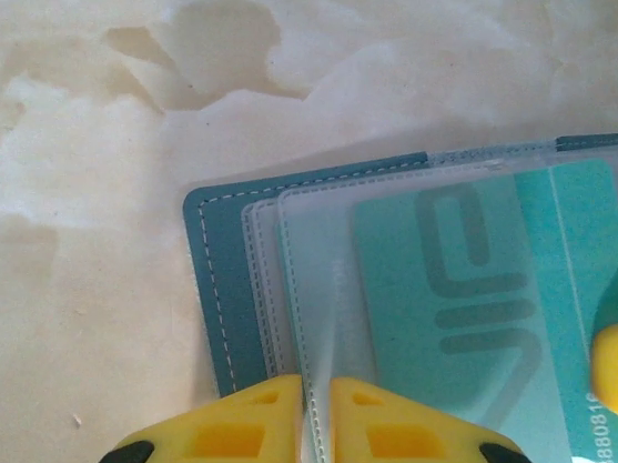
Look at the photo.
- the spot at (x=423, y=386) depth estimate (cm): 9.6
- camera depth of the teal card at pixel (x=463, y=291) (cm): 9.6
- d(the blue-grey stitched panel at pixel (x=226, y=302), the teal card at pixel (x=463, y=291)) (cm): 5.2
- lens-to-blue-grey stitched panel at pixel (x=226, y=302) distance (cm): 9.4
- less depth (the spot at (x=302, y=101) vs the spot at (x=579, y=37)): spot at (x=302, y=101)
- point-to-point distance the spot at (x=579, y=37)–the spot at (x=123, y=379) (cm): 17.4
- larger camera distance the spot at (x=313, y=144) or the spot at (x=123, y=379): spot at (x=313, y=144)
